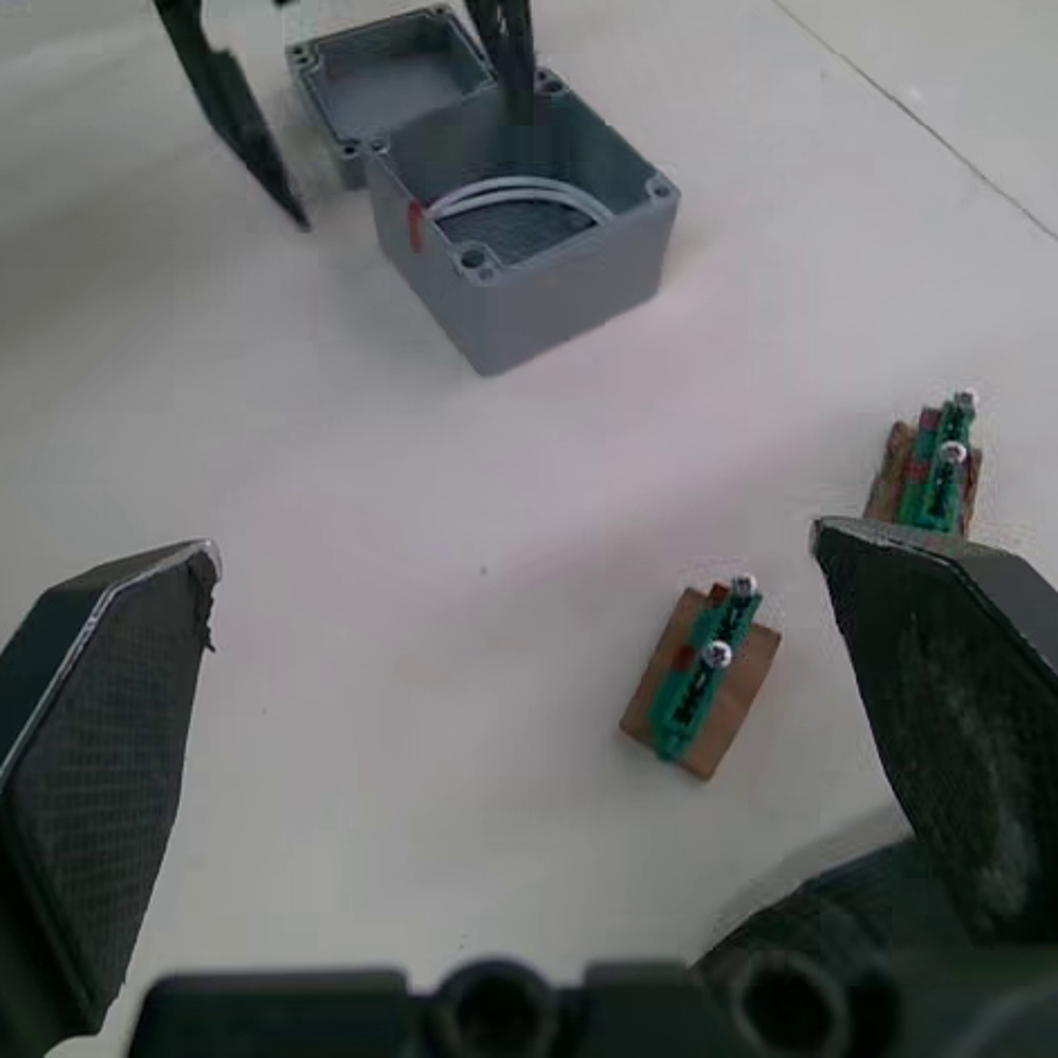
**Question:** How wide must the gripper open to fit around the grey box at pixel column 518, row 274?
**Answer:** Something like 0.083 m.

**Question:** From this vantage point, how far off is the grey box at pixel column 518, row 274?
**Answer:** I'd say 0.247 m.

